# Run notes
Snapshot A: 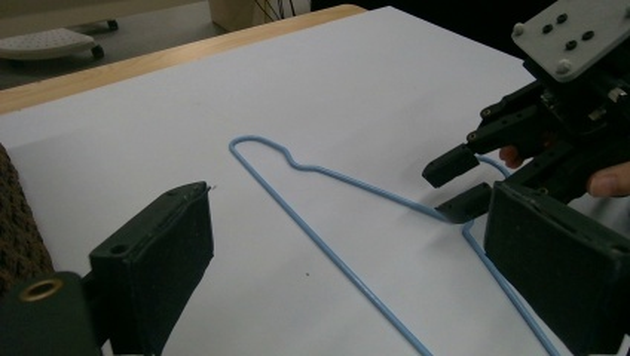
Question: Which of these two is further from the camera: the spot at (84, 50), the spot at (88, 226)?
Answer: the spot at (84, 50)

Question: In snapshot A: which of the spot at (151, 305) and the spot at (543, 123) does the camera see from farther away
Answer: the spot at (543, 123)

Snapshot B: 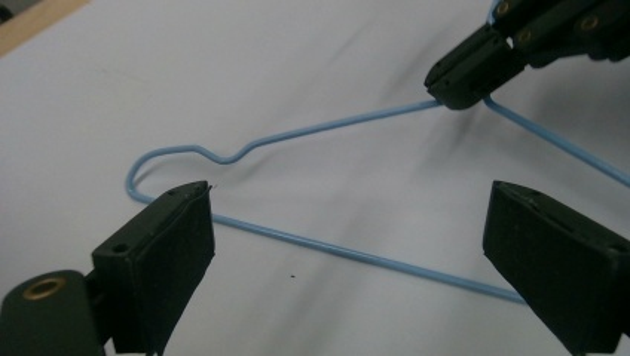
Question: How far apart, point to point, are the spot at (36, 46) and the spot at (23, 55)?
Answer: 0.013m

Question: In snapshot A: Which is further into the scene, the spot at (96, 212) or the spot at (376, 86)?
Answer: the spot at (376, 86)

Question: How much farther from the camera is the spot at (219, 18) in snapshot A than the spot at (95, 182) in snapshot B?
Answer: 1.613m

